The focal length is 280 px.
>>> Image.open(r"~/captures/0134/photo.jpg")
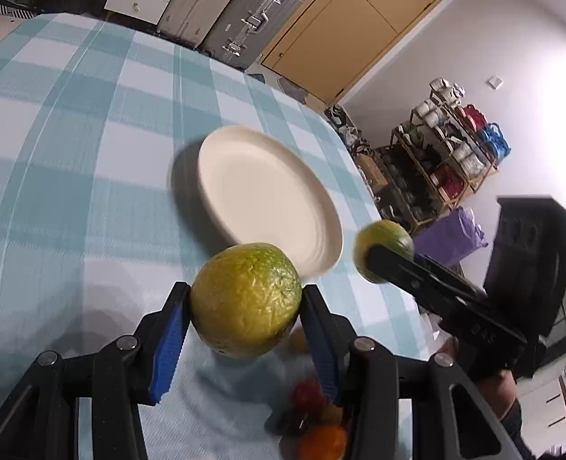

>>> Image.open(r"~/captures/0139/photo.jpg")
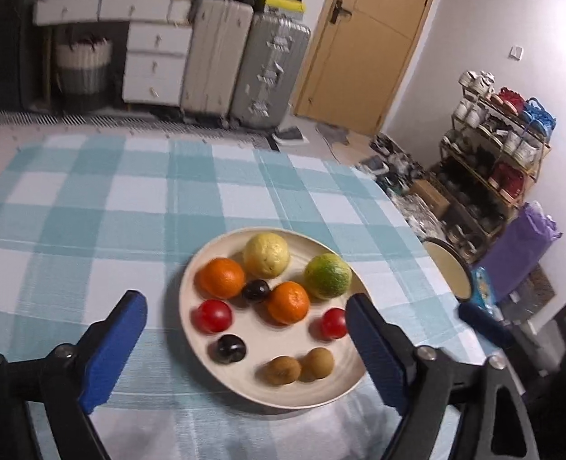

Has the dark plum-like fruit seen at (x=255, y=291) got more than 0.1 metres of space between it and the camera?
yes
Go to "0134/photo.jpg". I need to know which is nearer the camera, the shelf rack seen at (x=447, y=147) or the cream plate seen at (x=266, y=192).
the cream plate
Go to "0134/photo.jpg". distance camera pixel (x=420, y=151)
1.89 metres
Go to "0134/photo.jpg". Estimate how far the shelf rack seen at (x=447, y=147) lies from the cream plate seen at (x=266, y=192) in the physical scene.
1.83 metres
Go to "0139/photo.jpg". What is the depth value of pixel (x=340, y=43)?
2.21 metres
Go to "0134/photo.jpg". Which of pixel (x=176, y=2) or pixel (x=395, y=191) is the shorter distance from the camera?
pixel (x=176, y=2)
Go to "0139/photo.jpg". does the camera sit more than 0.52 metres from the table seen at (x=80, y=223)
no
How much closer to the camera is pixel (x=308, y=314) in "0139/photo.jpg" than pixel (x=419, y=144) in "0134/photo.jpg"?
1.62 metres
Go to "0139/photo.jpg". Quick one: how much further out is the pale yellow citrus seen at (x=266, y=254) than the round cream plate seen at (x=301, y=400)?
0.07 metres
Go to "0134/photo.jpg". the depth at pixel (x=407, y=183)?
2.00 metres
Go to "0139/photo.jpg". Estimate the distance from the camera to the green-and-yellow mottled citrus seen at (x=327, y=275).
0.30 metres
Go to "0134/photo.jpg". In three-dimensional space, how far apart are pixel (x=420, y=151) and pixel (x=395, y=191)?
0.37 metres
